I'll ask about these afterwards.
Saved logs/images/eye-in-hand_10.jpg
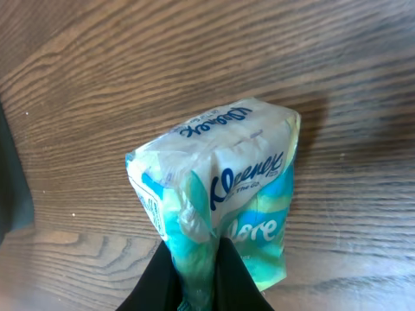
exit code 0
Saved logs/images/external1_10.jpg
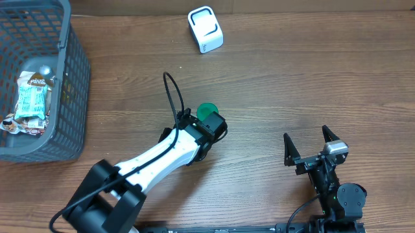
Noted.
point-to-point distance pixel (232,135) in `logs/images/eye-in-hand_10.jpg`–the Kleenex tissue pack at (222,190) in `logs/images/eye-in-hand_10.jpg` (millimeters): 17
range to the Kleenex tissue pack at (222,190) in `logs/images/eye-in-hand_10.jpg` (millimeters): 82
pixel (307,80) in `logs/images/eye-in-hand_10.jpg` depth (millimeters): 120
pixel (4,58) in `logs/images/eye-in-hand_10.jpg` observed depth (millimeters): 253
